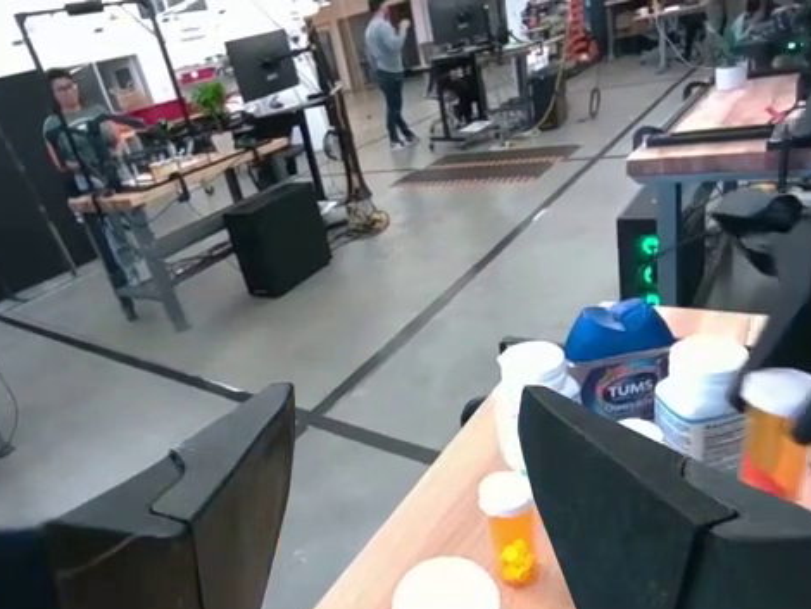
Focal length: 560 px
Q1. How far do I shift left or right to line up with the white cap @ (446, 589)? (Unit: mm) Answer in JSON. Count right as positive.
A1. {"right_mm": 23}

Q2. Could you tell me the side and height adjustment to line the gripper up with the orange medicine bottle @ (508, 506)? (Unit: mm) Answer in JSON. Count right and up as positive.
A2. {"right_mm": 61, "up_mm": -133}

Q3. Checking: how far is the white bottle @ (699, 421) from my camera right now? (Unit: mm) Answer in JSON.
A3. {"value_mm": 314}

